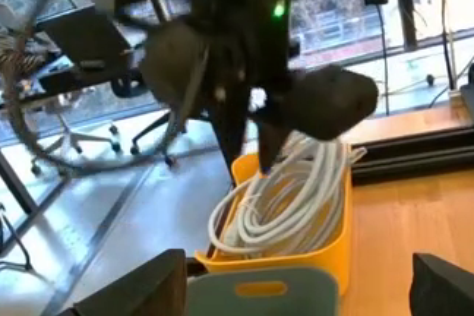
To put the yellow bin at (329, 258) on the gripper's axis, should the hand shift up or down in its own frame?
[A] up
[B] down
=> B
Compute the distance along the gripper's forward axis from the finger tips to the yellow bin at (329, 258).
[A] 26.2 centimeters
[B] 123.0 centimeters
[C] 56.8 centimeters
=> A
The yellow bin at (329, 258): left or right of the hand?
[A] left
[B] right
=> B
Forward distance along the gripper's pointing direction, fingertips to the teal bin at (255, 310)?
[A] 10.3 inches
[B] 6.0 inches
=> A
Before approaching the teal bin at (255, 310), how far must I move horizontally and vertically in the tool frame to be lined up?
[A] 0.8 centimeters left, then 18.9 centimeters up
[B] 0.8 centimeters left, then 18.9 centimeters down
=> B
